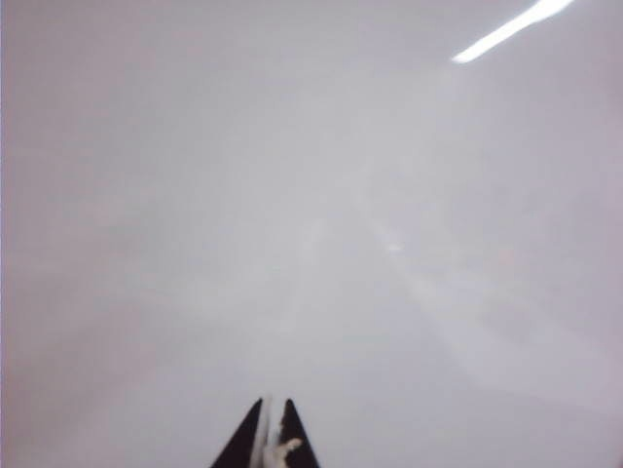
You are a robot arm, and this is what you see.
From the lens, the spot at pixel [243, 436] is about 82 millimetres away.
